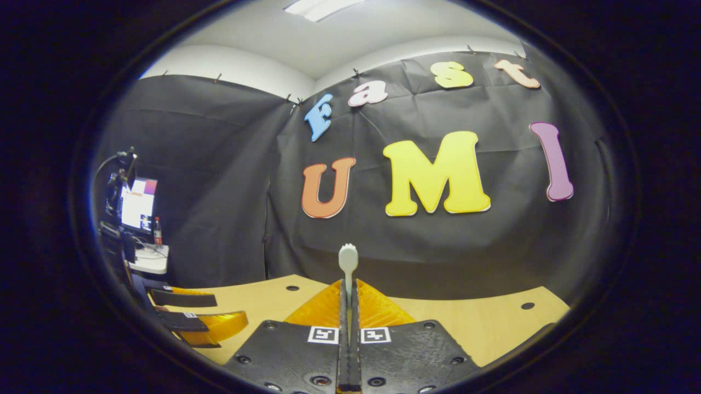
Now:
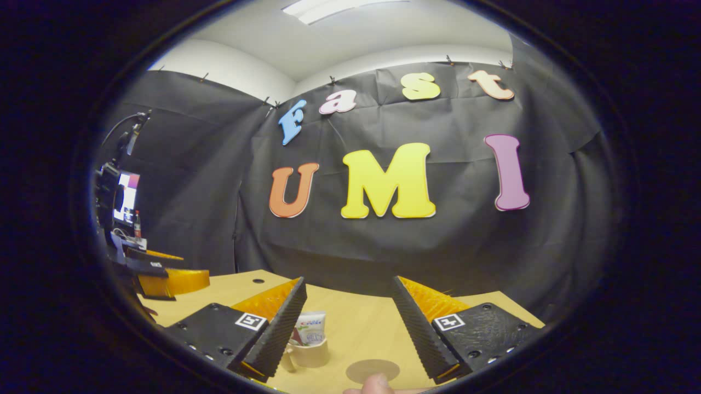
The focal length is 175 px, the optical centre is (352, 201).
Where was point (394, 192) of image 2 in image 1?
[444, 185]
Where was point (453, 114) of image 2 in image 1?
[491, 101]
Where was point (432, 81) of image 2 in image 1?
[462, 69]
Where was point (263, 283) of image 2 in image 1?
[298, 290]
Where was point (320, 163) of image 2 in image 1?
[356, 157]
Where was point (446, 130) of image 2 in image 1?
[489, 118]
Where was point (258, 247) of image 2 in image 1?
[291, 251]
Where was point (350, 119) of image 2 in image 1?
[385, 109]
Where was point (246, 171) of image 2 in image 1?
[273, 171]
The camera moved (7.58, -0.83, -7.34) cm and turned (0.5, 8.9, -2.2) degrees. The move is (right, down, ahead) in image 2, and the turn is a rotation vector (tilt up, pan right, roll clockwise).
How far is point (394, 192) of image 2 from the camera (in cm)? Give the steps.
In image 1: (444, 185)
Lens distortion: too large to triangulate
Depth by eye ≈ 66.1 cm
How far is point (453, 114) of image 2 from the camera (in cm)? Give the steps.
In image 1: (491, 101)
Lens distortion: too large to triangulate
Depth by eye ≈ 60.7 cm
